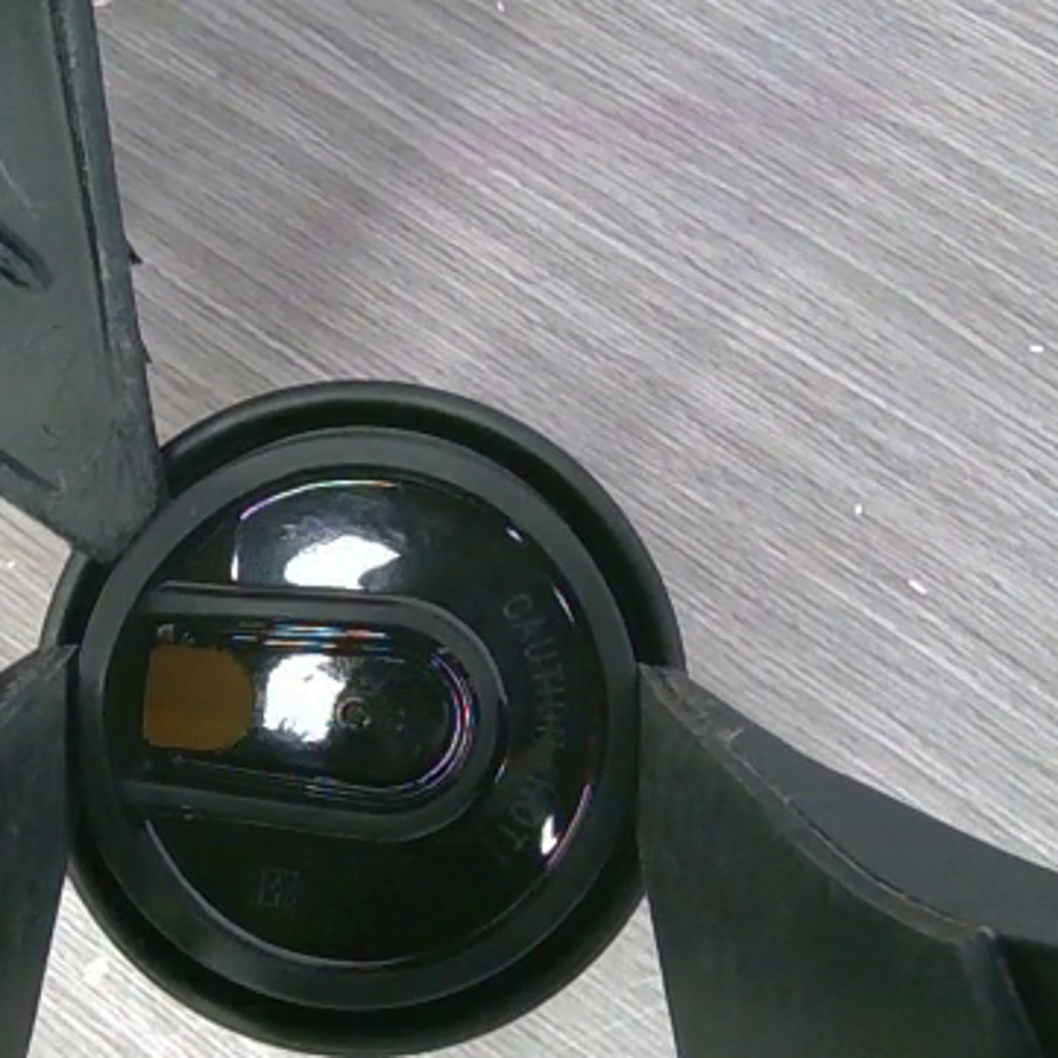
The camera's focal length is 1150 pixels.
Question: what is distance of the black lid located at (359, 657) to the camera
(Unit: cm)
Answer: 14.4 centimetres

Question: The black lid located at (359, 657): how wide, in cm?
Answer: 6.9 centimetres

